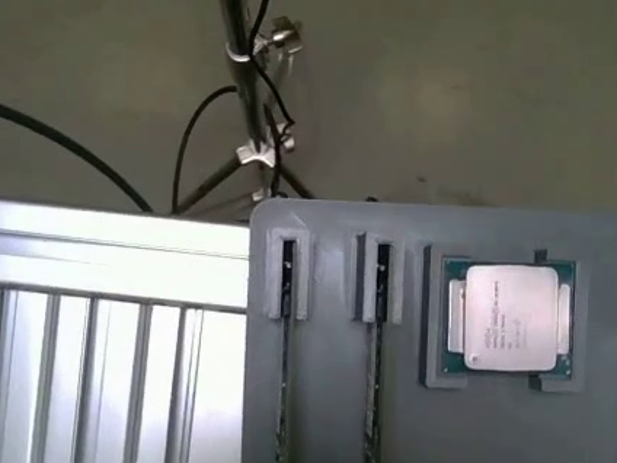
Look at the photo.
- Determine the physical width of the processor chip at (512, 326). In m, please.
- Best guess: 0.038 m.
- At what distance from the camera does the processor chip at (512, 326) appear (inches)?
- It's 9.0 in away.
